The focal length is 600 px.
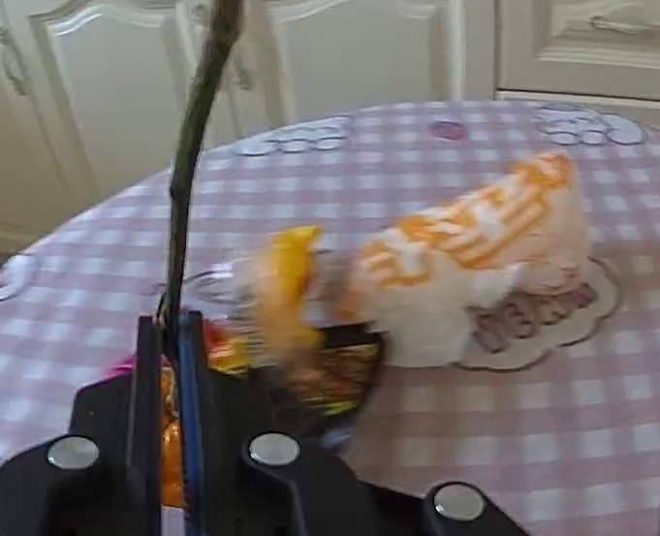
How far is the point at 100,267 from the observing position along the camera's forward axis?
30.7 cm

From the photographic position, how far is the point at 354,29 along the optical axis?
792 millimetres

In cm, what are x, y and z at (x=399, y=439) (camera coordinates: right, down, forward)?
(2.9, 6.5, 22.3)

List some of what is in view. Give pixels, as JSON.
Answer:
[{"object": "thin stick", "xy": [204, 87]}]

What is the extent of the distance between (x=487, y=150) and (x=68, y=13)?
79.1cm

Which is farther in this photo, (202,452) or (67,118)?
(67,118)

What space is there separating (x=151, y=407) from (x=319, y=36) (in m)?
0.796

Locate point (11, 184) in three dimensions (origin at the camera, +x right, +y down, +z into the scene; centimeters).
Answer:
(-69.3, -17.5, 116.8)

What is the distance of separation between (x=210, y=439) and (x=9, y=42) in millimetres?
1075

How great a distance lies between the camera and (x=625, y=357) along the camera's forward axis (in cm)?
24.0

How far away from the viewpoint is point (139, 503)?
7.6 cm

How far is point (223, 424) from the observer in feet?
0.302

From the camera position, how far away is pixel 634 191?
322mm

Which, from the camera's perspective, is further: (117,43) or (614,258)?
(117,43)

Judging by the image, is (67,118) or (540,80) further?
(67,118)

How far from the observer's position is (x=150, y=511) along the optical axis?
0.075 metres

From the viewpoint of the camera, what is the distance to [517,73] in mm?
786

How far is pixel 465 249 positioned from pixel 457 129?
161 mm
